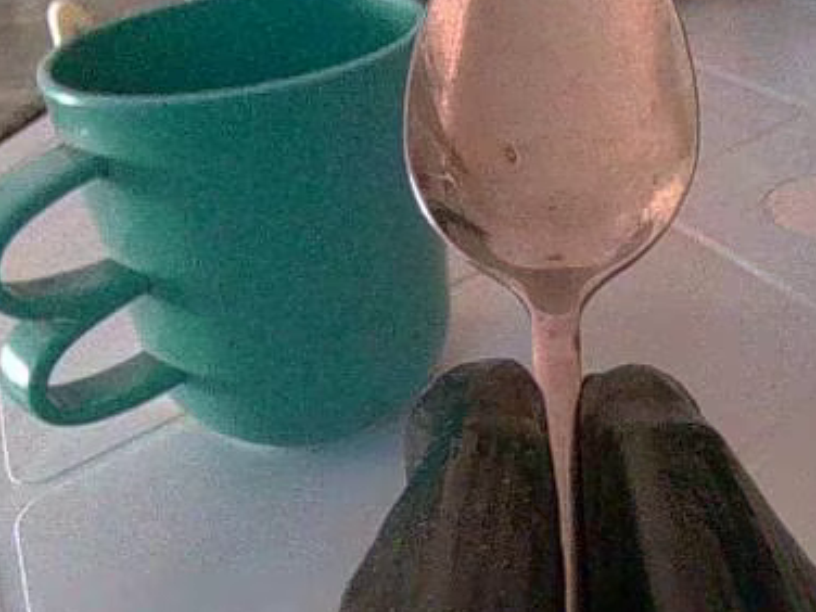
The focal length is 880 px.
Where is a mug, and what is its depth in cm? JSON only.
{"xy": [228, 124], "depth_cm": 15.1}
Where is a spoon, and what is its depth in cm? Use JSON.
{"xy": [552, 103], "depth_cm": 12.1}
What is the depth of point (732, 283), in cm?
25.9
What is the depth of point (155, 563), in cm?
19.1
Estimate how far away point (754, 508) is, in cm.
6.9
